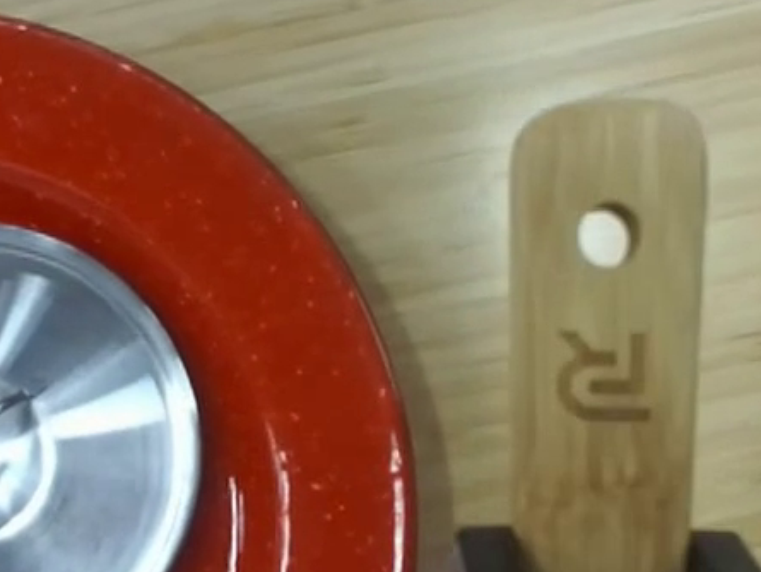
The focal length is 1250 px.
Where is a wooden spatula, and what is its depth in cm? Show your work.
Position in the image: (609, 154)
Edge pixels: (509, 460), (690, 467)
Apparent span = sqrt((690 - 509)**2 + (467 - 460)**2) = 181 px
Actual span ~ 2.3 cm
Depth = focal length * actual span / apparent span = 1250 * 2.3 / 181 = 15.9 cm
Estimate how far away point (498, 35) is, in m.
0.333
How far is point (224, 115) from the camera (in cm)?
33.3
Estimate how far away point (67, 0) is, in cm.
33.6
